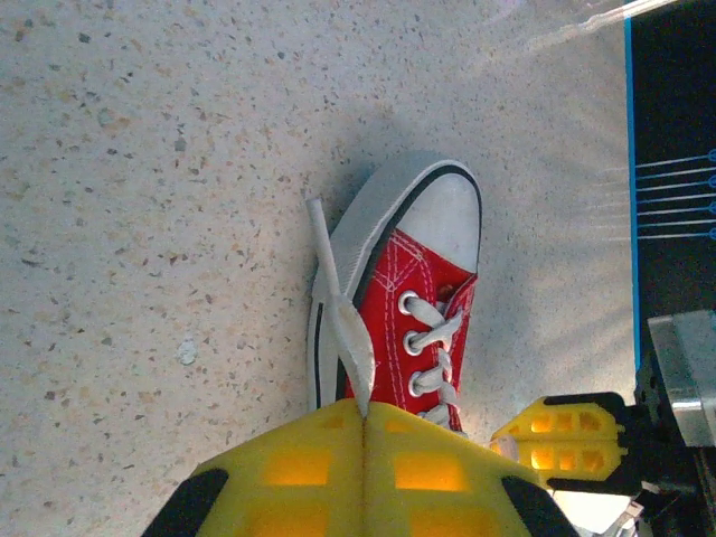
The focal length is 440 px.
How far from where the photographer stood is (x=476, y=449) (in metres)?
0.070

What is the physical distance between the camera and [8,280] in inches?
4.53

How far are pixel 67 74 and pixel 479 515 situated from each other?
151 millimetres

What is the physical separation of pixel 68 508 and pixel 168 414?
35mm

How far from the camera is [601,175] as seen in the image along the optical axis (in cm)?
51.4

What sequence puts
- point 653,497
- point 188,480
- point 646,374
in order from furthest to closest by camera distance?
point 646,374
point 653,497
point 188,480

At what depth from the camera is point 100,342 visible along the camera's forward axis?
131mm

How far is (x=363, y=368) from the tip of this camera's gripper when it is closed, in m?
0.013

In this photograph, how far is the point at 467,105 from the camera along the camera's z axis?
289 millimetres

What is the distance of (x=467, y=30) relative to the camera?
29.1cm

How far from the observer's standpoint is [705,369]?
163mm

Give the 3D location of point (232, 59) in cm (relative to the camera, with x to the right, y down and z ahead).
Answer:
(-4.8, -7.9, 16.4)

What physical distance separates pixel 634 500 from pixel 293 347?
18.1cm

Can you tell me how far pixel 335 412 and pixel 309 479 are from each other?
0.014 m

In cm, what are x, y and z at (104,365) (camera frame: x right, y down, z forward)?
(-7.7, 3.0, 13.1)

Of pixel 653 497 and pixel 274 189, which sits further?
pixel 653 497

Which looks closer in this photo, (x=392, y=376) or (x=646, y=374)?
(x=392, y=376)

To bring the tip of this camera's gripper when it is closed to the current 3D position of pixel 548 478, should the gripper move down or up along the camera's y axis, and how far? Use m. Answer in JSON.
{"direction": "down", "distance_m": 0.070}

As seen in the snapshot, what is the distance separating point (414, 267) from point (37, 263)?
124 millimetres

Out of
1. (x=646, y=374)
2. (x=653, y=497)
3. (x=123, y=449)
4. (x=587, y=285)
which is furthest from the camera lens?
(x=587, y=285)

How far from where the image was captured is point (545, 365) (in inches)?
14.89

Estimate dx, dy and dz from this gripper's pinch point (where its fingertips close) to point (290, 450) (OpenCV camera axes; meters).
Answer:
(-0.012, -0.005, -0.022)

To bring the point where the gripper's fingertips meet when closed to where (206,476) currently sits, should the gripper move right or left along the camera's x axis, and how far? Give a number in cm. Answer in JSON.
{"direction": "left", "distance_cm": 2.3}

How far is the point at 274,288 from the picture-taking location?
0.177 m

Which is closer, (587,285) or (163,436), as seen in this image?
(163,436)

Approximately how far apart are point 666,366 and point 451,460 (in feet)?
0.497

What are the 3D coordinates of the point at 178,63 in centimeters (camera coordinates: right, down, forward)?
(-6.2, -7.1, 14.9)
